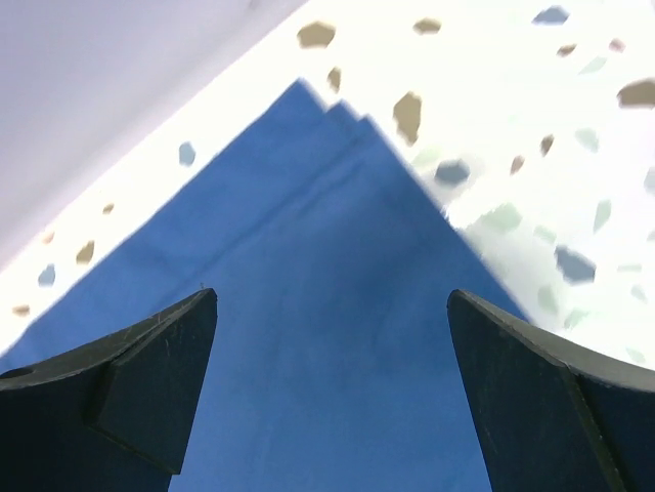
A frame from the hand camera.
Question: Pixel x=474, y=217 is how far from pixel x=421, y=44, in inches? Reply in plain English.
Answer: The Euclidean distance from pixel x=421, y=44 to pixel x=474, y=217 measures 3.8 inches.

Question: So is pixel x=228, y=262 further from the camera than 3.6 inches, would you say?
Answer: yes

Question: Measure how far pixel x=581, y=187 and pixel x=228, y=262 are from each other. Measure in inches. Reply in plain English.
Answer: From pixel x=581, y=187 to pixel x=228, y=262 it is 7.4 inches.

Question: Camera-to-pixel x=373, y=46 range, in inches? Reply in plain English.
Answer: Pixel x=373, y=46 is at a depth of 8.5 inches.

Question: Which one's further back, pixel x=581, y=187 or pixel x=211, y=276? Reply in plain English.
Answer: Checking pixel x=581, y=187 against pixel x=211, y=276, the farther from the camera turns out to be pixel x=211, y=276.

